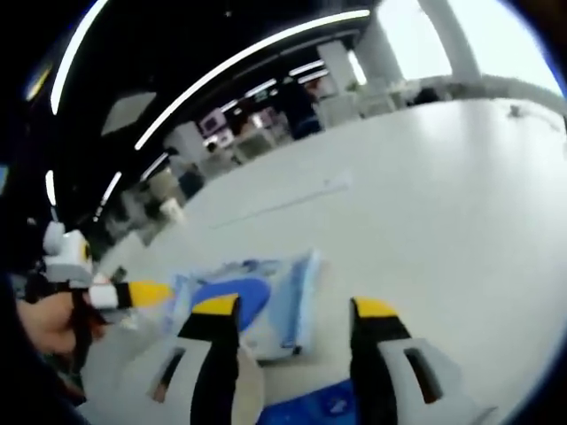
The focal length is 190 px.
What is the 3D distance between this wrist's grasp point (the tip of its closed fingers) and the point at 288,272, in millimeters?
58

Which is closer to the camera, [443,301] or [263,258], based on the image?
[443,301]

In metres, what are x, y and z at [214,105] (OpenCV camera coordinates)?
(-2.248, -3.200, 4.437)

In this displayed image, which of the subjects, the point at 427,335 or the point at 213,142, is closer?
the point at 427,335

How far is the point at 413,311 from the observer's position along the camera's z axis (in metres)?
0.105

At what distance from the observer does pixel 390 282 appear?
0.136m

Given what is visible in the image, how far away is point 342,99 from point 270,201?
69.87 inches

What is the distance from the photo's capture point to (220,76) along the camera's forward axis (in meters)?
3.771

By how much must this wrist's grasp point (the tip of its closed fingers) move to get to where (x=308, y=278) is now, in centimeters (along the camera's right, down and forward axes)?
(0.2, -0.4, 2.0)

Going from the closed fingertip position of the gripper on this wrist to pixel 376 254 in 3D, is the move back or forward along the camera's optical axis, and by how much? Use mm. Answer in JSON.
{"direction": "forward", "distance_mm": 38}

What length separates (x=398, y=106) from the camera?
223.5cm

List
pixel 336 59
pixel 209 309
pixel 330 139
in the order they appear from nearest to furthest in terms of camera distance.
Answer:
pixel 209 309
pixel 330 139
pixel 336 59

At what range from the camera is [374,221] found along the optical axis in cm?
20.3

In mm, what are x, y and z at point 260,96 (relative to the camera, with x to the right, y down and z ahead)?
(-537, -2049, 2708)

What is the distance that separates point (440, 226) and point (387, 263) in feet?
0.240

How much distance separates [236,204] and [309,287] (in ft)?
1.226

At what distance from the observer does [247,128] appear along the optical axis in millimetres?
2035

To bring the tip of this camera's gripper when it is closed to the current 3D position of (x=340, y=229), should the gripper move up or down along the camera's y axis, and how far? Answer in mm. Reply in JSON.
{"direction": "up", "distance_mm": 39}

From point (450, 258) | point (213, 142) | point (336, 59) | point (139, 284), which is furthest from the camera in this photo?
point (336, 59)

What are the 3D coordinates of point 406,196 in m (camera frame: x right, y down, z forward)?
(0.147, -0.026, 0.211)

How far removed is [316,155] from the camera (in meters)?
0.521

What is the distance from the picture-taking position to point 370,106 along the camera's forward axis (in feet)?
7.867

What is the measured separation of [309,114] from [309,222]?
2361 mm

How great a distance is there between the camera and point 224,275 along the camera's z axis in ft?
0.726

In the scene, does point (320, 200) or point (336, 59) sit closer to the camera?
point (320, 200)

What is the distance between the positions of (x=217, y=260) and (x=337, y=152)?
38.4 cm

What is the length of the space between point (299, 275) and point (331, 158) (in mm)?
360
